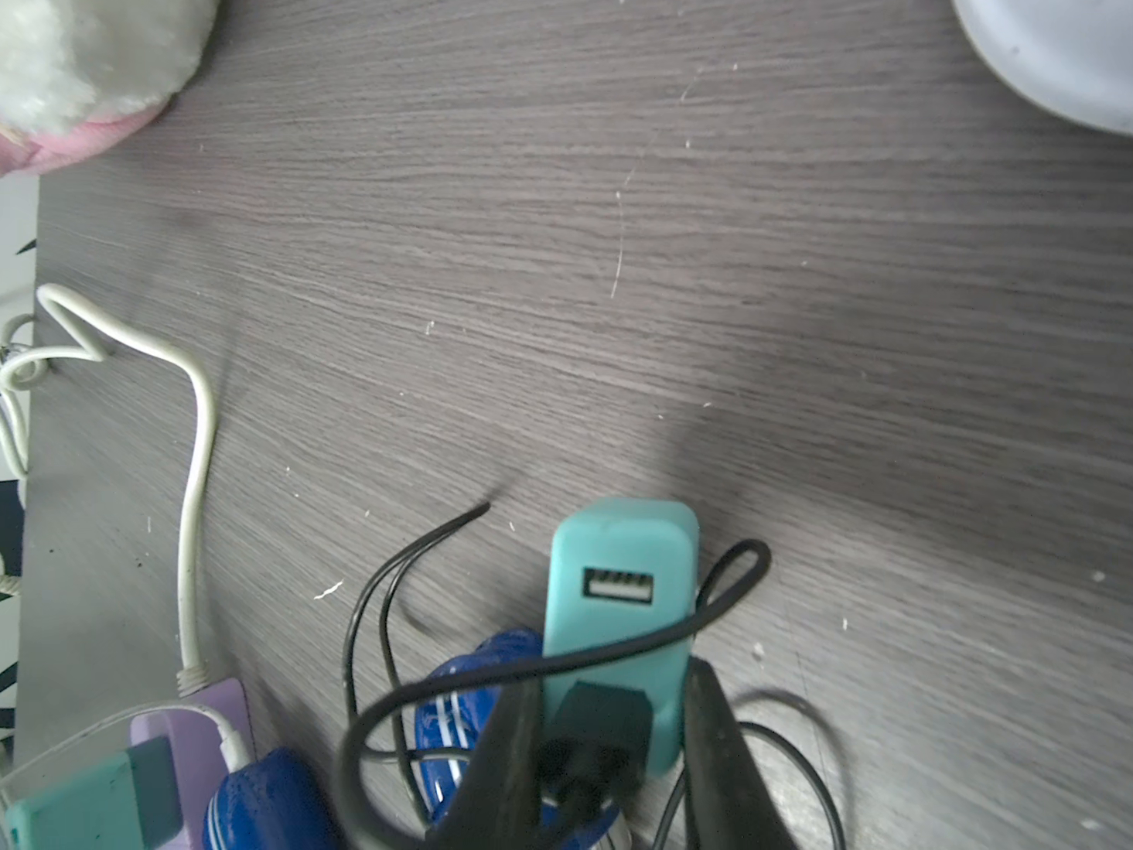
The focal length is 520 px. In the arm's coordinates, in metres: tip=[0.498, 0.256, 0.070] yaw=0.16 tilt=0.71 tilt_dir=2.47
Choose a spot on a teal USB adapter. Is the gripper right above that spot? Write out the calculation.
Teal USB adapter: at (621, 614)
Spot straight below the gripper: (638, 685)
Error right in the picture ≈ 0.000 m
Error up in the picture ≈ 0.014 m
Picture right, in the arm's axes = (cos(yaw), sin(yaw)) = (cos(0.16), sin(0.16)) = (0.987, 0.159)
Picture up, in the arm's axes = (-sin(yaw), cos(yaw)) = (-0.159, 0.987)
Move = error right · picture right + error up · picture up = 0.000 · (0.987, 0.159) + 0.014 · (-0.159, 0.987) = (-0.002, 0.014) m
Target = tip + move = (0.498, 0.256) + (-0.002, 0.014) = (0.496, 0.270) m
Distance to move = √((-0.002)² + 0.014²) = 0.014 m
Lined up (within 0.02 m)? 0.014 < 0.02, so yes
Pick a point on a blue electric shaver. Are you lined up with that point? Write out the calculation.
Blue electric shaver: at (448, 724)
Spot straight below the gripper: (638, 685)
Error right in the picture ≈ -0.078 m
Error up in the picture ≈ -0.040 m
Picture right, in the arm's axes = (cos(yaw), sin(yaw)) = (cos(0.16), sin(0.16)) = (0.987, 0.159)
Picture up, in the arm's axes = (-sin(yaw), cos(yaw)) = (-0.159, 0.987)
Move = error right · picture right + error up · picture up = -0.078 · (0.987, 0.159) + (-0.040) · (-0.159, 0.987) = (-0.071, -0.052) m
Target = tip + move = (0.498, 0.256) + (-0.071, -0.052) = (0.427, 0.204) m
Distance to move = √((-0.071)² + (-0.052)²) = 0.088 m
Lined up (within 0.02 m)? 0.088 ≥ 0.02, so no
